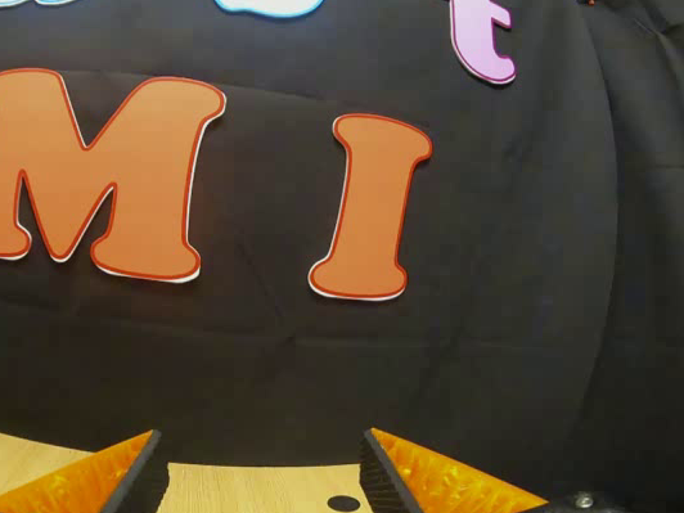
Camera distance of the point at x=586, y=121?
82.2 centimeters
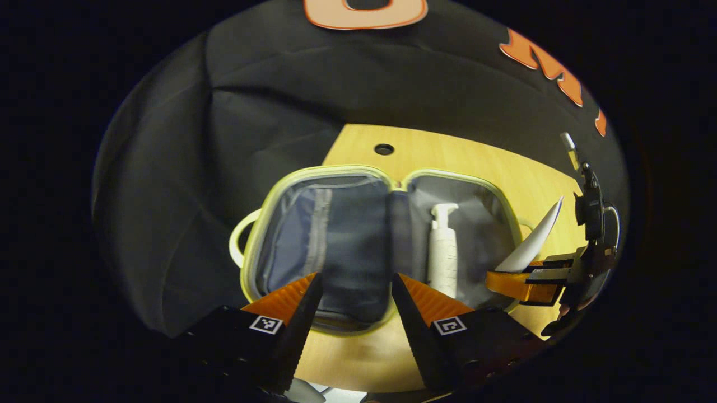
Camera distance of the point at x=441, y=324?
6.2 centimeters
